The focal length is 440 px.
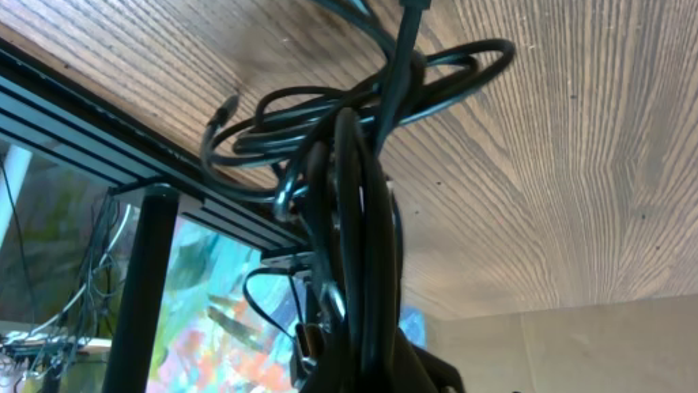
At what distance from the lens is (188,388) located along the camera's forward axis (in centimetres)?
126.1

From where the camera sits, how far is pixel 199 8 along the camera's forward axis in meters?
0.203

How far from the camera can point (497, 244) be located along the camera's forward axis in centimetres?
51.4

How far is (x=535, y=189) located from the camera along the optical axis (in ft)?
1.236

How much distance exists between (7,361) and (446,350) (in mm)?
1084

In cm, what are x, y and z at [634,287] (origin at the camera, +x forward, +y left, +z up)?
(72.9, -49.0, -15.6)

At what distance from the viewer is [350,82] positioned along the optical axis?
0.249 metres

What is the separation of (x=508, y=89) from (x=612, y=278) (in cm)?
54.7

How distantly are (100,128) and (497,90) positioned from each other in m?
0.232

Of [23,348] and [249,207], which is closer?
[249,207]

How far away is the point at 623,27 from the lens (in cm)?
20.9

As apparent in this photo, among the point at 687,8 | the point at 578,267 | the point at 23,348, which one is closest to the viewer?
the point at 687,8

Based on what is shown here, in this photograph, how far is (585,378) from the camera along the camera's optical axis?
82.2 centimetres

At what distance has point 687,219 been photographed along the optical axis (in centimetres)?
44.2

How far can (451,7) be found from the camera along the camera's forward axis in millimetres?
200

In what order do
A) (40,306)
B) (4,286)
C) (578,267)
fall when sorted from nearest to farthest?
(578,267), (4,286), (40,306)

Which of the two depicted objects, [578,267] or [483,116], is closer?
[483,116]

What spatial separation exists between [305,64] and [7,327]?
4.020 feet

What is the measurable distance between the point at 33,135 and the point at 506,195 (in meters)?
0.347

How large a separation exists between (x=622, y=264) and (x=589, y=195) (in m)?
0.281

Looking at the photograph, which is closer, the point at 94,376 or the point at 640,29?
the point at 640,29

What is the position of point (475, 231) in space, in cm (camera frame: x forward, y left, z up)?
(47.4, -13.8, -3.8)

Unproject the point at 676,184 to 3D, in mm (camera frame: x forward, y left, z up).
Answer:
(368, -287, 11)
